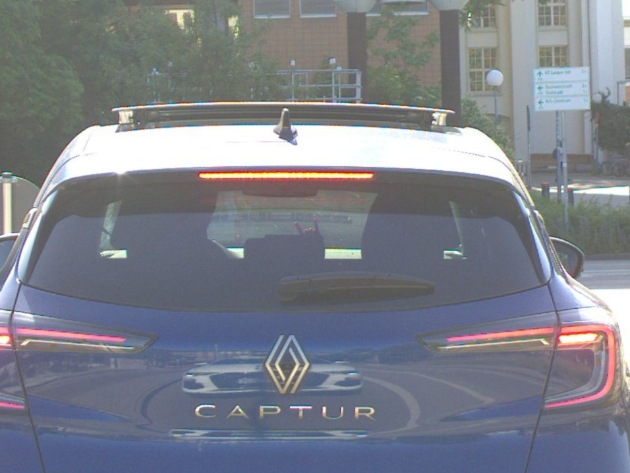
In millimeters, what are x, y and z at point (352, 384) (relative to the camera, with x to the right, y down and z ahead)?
(81, 314, 4864)

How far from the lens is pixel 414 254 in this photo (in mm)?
5113

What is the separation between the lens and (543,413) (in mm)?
4952

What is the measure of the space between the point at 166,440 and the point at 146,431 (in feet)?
0.15

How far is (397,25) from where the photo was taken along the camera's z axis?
67.1 meters

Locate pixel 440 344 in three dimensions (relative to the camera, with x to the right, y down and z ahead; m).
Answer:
(0.27, 0.23, 4.95)

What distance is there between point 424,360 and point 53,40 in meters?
59.4

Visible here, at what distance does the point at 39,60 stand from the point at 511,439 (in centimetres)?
4954

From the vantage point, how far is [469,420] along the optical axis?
4.92 m

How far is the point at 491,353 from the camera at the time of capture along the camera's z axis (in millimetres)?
4925

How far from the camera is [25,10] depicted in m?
52.7

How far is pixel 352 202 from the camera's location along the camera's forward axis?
5.20m

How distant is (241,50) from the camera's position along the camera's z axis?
4103cm

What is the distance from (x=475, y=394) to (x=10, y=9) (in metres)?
48.6

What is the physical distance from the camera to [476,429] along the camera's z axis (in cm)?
493

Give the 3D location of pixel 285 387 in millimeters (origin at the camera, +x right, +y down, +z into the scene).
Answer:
(-62, 318, 4811)

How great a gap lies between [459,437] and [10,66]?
4950 centimetres
